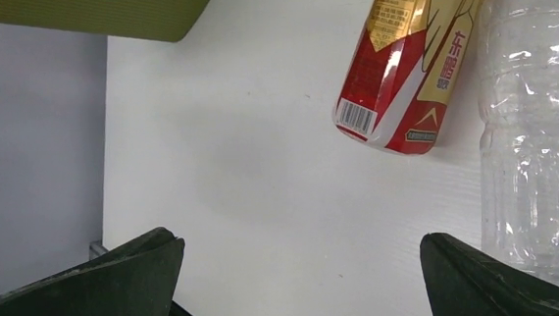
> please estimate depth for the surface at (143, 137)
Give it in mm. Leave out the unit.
671
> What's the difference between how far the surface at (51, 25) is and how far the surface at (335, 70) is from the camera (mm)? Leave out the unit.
96
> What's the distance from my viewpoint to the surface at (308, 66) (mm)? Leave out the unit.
405
